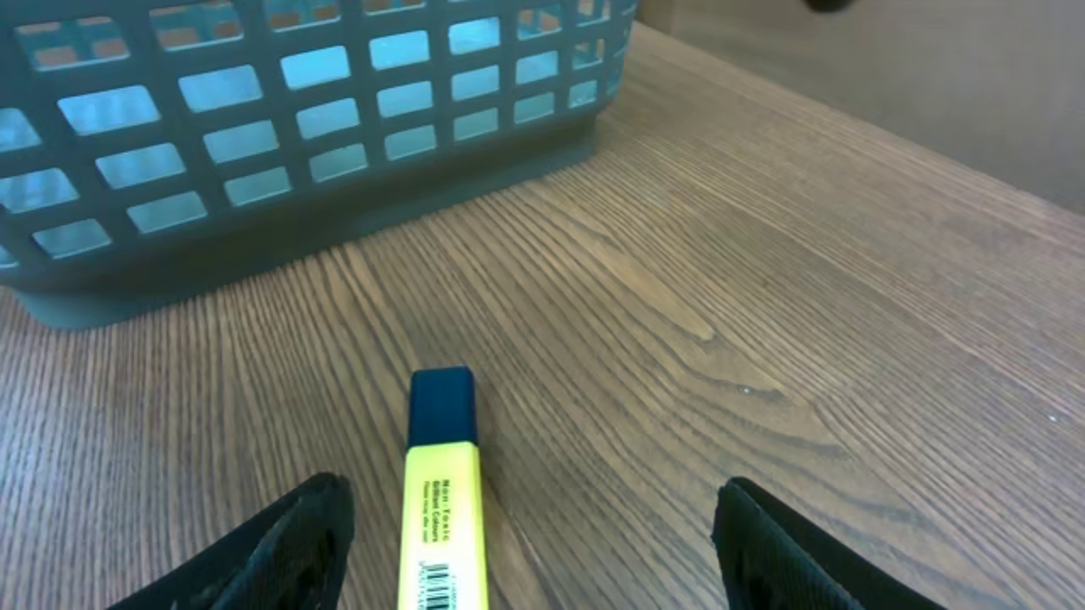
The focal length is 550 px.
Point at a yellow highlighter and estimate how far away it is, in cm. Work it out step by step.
Position in the image: (443, 549)
Edge pixels: (404, 488), (480, 488)
Size in the image = 480 - 404 = 76 px
True size ~ 2.4 cm
Depth = focal length * true size / size in the image = 550 * 2.4 / 76 = 17.4 cm
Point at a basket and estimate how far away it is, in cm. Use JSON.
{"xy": [239, 129], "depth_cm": 21.7}
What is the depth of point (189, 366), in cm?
23.1
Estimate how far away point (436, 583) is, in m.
0.15
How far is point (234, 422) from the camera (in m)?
0.21
